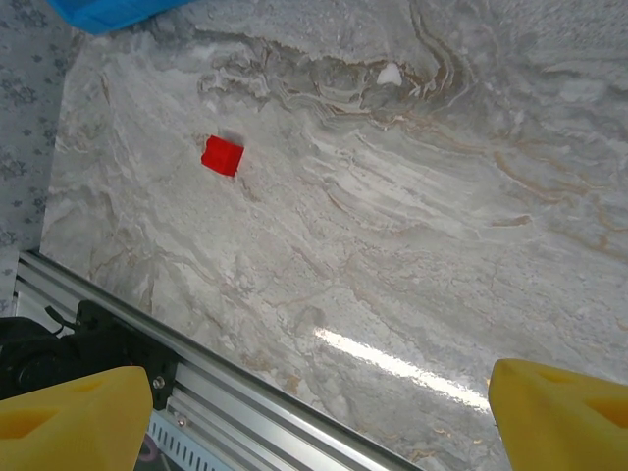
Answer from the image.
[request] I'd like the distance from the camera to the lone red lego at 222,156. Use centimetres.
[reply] approximately 37.2 cm
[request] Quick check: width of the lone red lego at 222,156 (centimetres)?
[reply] approximately 3.4 cm
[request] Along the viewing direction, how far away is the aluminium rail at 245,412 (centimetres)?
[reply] approximately 38.1 cm
